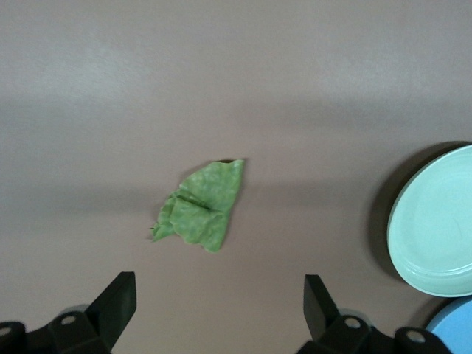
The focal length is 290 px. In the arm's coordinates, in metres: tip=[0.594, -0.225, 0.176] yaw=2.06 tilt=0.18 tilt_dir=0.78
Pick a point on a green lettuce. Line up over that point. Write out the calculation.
Green lettuce: at (200, 206)
Where the gripper would land: (221, 199)
Gap right in the picture ≈ -0.024 m
Gap up in the picture ≈ -0.010 m
Picture right, in the arm's axes = (cos(yaw), sin(yaw)) = (cos(2.06), sin(2.06)) = (-0.470, 0.883)
Picture up, in the arm's axes = (-sin(yaw), cos(yaw)) = (-0.883, -0.470)
Move = gap right × picture right + gap up × picture up = -0.024 × (-0.470, 0.883) + (-0.010) × (-0.883, -0.470) = (0.020, -0.016) m
Goal = tip + move = (0.594, -0.225) + (0.020, -0.016) = (0.614, -0.241) m
Length of the move = √(0.020² + (-0.016)²) = 0.026 m
Lined up already (within 0.02 m)? 0.026 ≥ 0.02, so no
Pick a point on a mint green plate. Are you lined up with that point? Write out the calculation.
Mint green plate: at (434, 222)
Where the gripper would land: (221, 199)
Gap right in the picture ≈ 0.256 m
Gap up in the picture ≈ -0.040 m
Picture right, in the arm's axes = (cos(yaw), sin(yaw)) = (cos(2.06), sin(2.06)) = (-0.470, 0.883)
Picture up, in the arm's axes = (-sin(yaw), cos(yaw)) = (-0.883, -0.470)
Move = gap right × picture right + gap up × picture up = 0.256 × (-0.470, 0.883) + (-0.040) × (-0.883, -0.470) = (-0.085, 0.245) m
Goal = tip + move = (0.594, -0.225) + (-0.085, 0.245) = (0.509, 0.020) m
Length of the move = √((-0.085)² + 0.245²) = 0.259 m
Lined up (within 0.02 m)? 0.259 ≥ 0.02, so no
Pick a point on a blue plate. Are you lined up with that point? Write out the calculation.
Blue plate: at (454, 329)
Where the gripper would land: (221, 199)
Gap right in the picture ≈ 0.315 m
Gap up in the picture ≈ -0.204 m
Picture right, in the arm's axes = (cos(yaw), sin(yaw)) = (cos(2.06), sin(2.06)) = (-0.470, 0.883)
Picture up, in the arm's axes = (-sin(yaw), cos(yaw)) = (-0.883, -0.470)
Move = gap right × picture right + gap up × picture up = 0.315 × (-0.470, 0.883) + (-0.204) × (-0.883, -0.470) = (0.032, 0.374) m
Goal = tip + move = (0.594, -0.225) + (0.032, 0.374) = (0.626, 0.149) m
Length of the move = √(0.032² + 0.374²) = 0.375 m
Lined up (within 0.02 m)? 0.375 ≥ 0.02, so no
